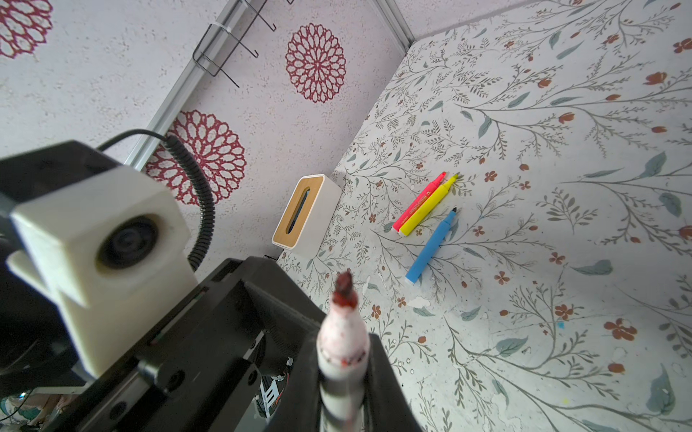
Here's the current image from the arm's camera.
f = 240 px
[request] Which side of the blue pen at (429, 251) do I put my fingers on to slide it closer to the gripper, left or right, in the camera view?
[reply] right
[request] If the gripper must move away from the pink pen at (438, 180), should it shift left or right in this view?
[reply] left
